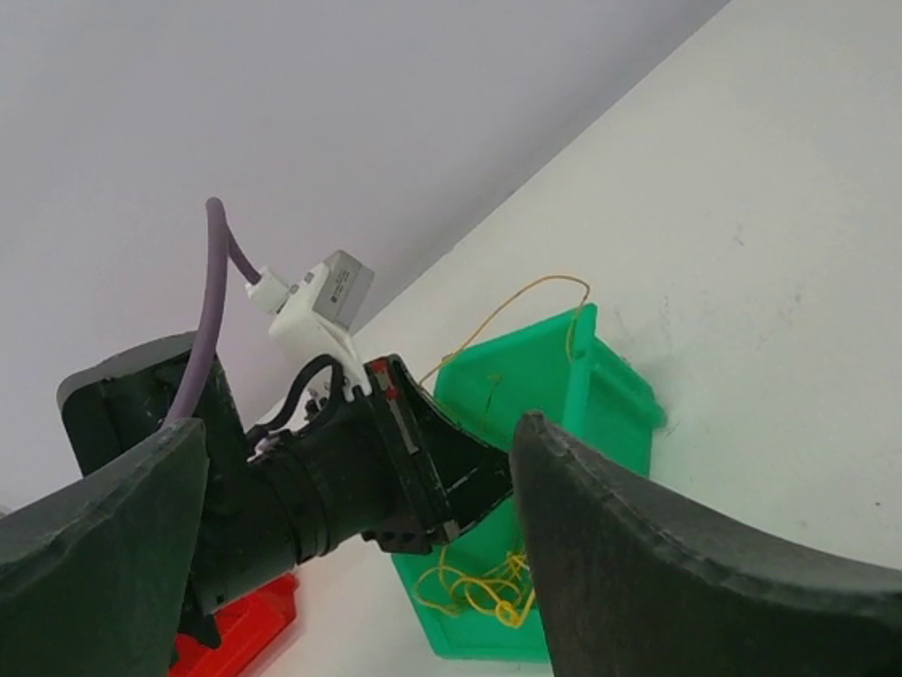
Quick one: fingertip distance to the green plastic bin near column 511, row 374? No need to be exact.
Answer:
The gap is 0.31 m.
